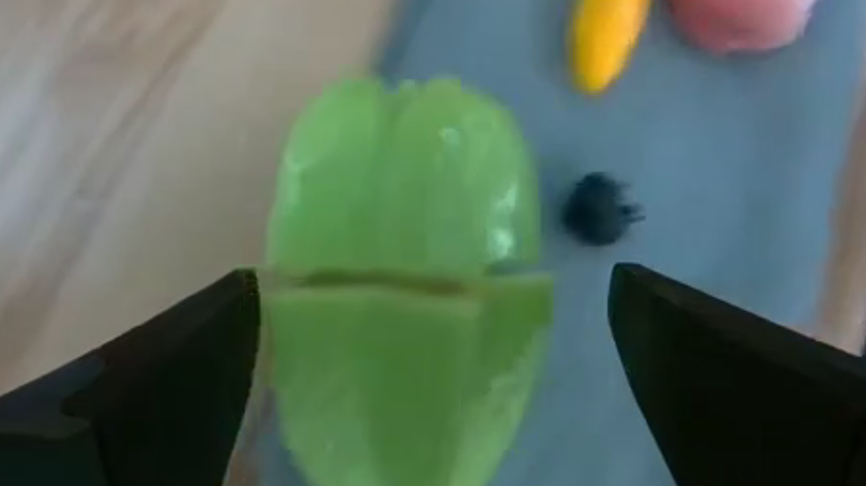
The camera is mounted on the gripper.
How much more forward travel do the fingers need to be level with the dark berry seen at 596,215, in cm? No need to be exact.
approximately 3cm
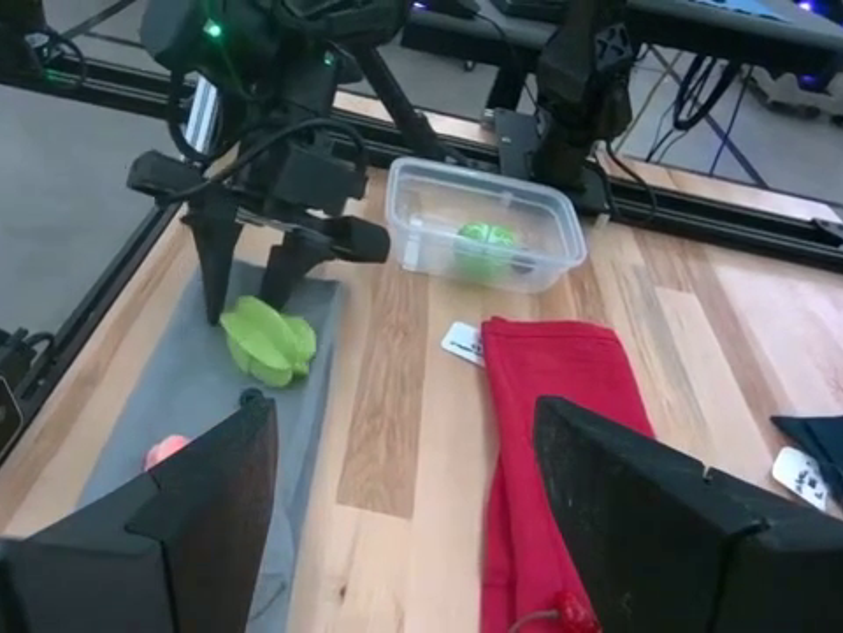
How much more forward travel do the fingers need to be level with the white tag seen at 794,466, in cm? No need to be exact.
approximately 25cm
